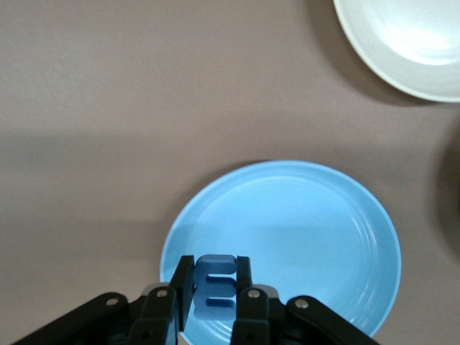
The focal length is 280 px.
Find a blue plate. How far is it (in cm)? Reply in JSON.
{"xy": [317, 236], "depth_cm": 24.4}
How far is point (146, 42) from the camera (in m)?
0.214
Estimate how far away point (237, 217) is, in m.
0.238
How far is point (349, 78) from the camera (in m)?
0.223
